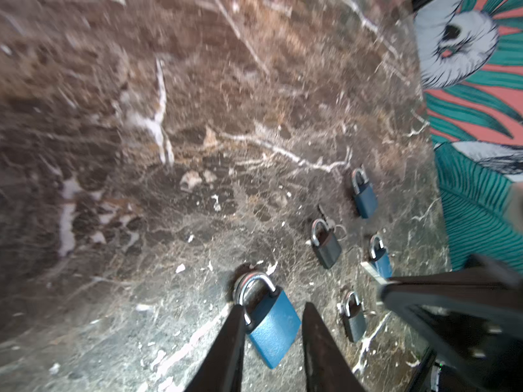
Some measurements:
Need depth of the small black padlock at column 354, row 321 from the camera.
That's 25.6 cm.
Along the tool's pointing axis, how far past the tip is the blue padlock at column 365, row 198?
19.5 cm forward.
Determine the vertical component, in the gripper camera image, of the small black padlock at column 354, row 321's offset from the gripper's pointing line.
Moving 15.7 cm down aligns it.
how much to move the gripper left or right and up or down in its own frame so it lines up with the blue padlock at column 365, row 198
Shift 13.0 cm to the right and 5.4 cm down.
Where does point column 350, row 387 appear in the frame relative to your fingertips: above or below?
Point column 350, row 387 appears below the fingertips in the frame.
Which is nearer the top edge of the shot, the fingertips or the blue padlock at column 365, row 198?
The blue padlock at column 365, row 198 is closer to the top edge than the fingertips.
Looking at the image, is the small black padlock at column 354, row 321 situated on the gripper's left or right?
Right, that's it.
